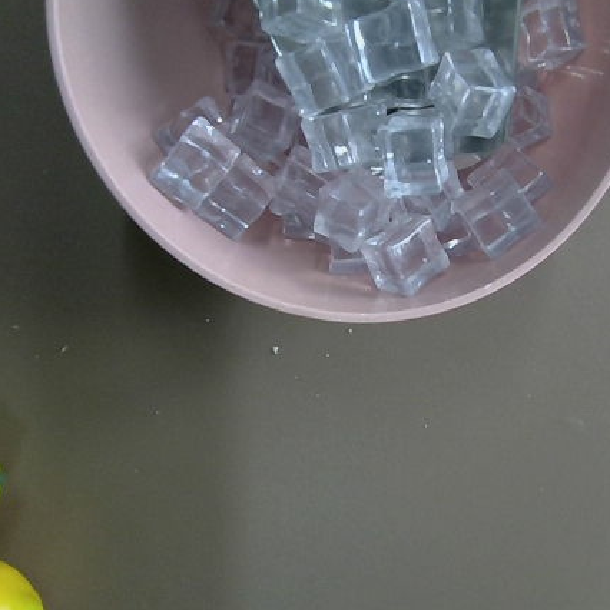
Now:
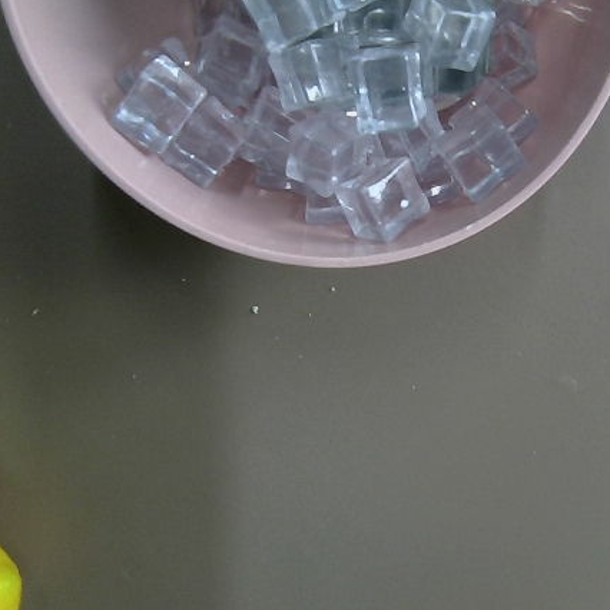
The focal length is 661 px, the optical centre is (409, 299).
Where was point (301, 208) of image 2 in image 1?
[325, 258]
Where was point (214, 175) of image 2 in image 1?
[245, 228]
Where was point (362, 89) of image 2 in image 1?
[389, 154]
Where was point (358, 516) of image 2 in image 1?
[370, 550]
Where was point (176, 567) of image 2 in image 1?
[193, 598]
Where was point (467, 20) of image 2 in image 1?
[489, 94]
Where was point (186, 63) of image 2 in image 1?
[219, 121]
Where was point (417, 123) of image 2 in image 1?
[440, 188]
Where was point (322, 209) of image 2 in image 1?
[346, 260]
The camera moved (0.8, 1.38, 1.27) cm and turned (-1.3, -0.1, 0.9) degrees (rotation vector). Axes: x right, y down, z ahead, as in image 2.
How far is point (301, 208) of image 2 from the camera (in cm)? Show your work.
Same point in image 1: (325, 258)
Lens distortion: small
With the camera's turn undone = (325, 258) rotated by (1.3, 0.1, -0.9) degrees = (325, 244)
Shift in y = 244 − 208 = 36 px
Pixels from centre = 244 − 299 = -55 px
Depth = (focal length × move down − pixels from centre × move ahead) / shift = (661 × 1.38 − (-55) × 1.27) / 36 = (912.18 − (-69.85)) / 36 = 982.03 / 36 = 27.3 cm
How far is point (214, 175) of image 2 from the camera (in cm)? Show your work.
Same point in image 1: (245, 228)
Lens distortion: small
With the camera's turn undone = (245, 228) rotated by (1.3, 0.1, -0.9) degrees = (245, 215)
Shift in y = 215 − 175 = 40 px
Pixels from centre = 215 − 299 = -84 px
Depth = (focal length × move down − pixels from centre × move ahead) / shift = (661 × 1.38 − (-84) × 1.27) / 40 = (912.18 − (-106.68)) / 40 = 1018.86 / 40 = 25.5 cm
